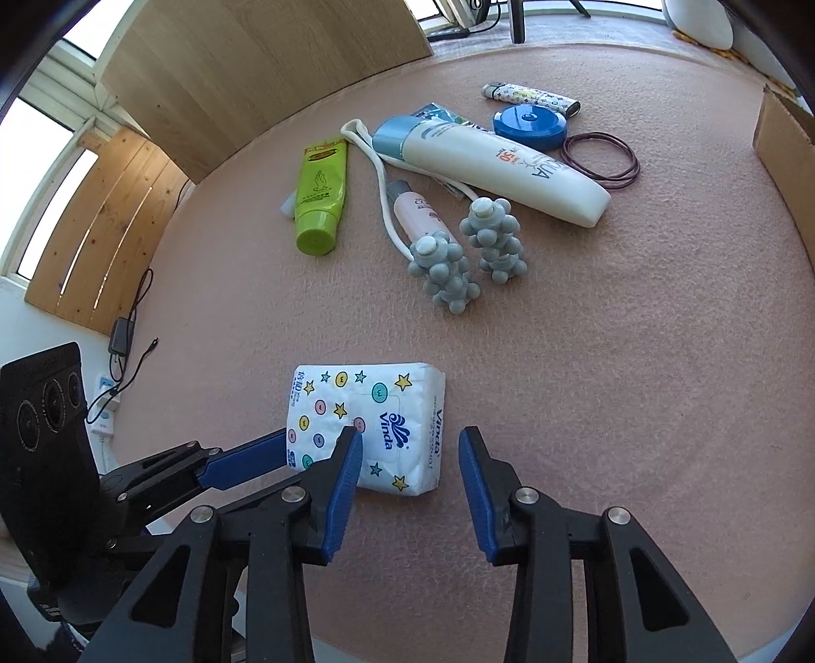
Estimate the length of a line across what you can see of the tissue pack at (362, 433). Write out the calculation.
True size ≈ 5.3 cm
Endpoints: (360, 487), (366, 364)
Size in pixels = √((366 - 360)² + (487 - 364)²) = 123 px
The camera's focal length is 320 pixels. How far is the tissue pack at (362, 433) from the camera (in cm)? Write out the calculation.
Distance from the camera = focal length × true size / size in pixels = 320 × 5.3 / 123 = 13.8 cm
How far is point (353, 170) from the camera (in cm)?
22.8
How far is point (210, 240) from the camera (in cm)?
32.9
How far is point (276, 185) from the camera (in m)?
0.285
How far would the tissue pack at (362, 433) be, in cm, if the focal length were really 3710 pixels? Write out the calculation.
Distance from the camera = focal length × true size / size in pixels = 3710 × 5.3 / 123 = 159.9 cm
